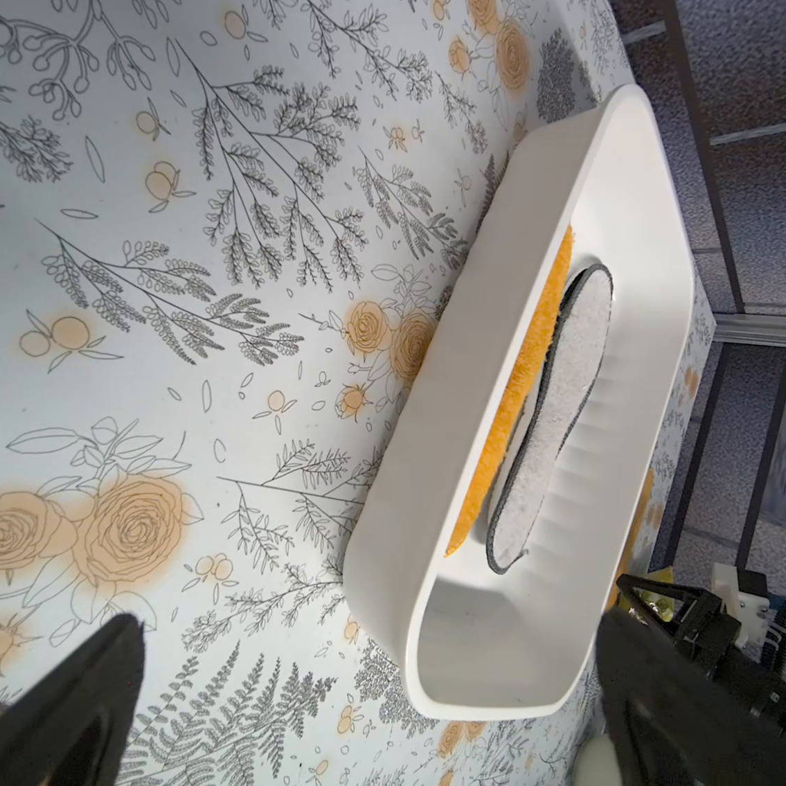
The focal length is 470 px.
Operator: What is the full left/right, up/down, forward/back move of the jaws toward the white storage box at x=488, y=640 (inches)?
Robot: right by 3.7 inches, down by 9.4 inches, forward by 6.4 inches
Operator: What is the distance that the fingertips are from the grey felt insole at x=575, y=351 (inches)?
Robot: 13.6 inches
